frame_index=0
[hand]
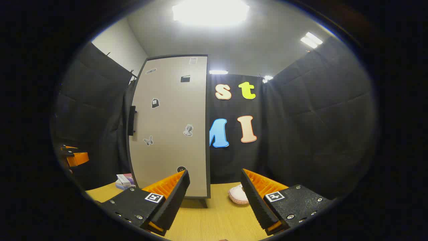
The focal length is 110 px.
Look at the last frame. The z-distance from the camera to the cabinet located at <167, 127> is 409 millimetres.
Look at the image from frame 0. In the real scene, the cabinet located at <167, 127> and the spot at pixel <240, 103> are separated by 942 millimetres, point to point.
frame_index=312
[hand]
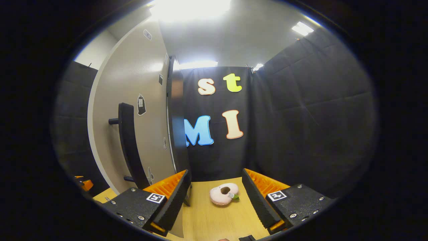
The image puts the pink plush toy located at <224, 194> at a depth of 479 millimetres.
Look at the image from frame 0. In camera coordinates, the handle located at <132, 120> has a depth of 378 millimetres.
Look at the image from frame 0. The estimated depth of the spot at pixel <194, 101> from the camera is 428 millimetres.
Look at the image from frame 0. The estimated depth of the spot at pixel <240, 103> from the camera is 1169 millimetres.
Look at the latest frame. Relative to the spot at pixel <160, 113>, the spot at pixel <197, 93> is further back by 739 millimetres.
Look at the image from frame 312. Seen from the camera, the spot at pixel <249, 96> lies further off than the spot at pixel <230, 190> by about 563 millimetres.
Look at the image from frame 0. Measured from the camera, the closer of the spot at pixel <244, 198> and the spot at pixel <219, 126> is the spot at pixel <244, 198>.
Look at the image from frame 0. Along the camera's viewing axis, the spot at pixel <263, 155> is 968 millimetres out.
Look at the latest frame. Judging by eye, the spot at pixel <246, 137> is 980 millimetres from the camera.
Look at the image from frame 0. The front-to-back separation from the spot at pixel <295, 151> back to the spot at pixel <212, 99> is 576 millimetres.
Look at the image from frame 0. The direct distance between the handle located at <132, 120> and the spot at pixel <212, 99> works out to 929 millimetres.
